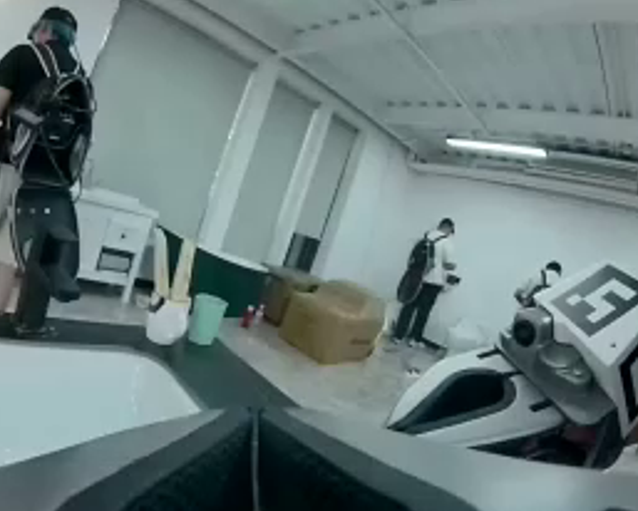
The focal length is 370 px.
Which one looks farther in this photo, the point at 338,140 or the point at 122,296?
the point at 338,140

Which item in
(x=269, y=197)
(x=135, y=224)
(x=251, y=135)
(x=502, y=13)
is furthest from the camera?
(x=269, y=197)

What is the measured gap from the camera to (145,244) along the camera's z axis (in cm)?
282.0

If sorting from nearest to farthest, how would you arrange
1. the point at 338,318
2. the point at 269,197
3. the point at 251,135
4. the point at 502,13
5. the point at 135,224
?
1. the point at 502,13
2. the point at 135,224
3. the point at 338,318
4. the point at 251,135
5. the point at 269,197

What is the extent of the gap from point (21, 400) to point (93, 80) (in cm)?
308.5

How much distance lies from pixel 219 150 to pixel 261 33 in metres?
1.250

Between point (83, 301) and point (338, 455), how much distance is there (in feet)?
9.591

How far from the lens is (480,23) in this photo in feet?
7.511

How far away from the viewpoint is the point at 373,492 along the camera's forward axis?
69 millimetres

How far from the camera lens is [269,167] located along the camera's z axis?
4.028 metres

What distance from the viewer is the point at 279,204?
14.010ft

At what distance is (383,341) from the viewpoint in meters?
4.247

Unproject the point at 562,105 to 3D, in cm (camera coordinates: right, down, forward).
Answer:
(239.5, -138.3, 326.8)

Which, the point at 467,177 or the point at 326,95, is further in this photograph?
the point at 467,177

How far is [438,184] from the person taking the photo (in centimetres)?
496.0

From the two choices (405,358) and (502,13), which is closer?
(502,13)

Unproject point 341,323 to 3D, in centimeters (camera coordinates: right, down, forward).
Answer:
(19.3, 57.4, 317.8)

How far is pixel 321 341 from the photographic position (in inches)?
127.45

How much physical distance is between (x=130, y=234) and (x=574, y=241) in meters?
4.505

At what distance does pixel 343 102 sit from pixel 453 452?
472.3 cm

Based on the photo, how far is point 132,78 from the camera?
2.778 m

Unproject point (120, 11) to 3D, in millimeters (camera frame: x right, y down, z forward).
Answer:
(-1624, -2103, 2509)

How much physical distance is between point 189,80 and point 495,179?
3.705 meters
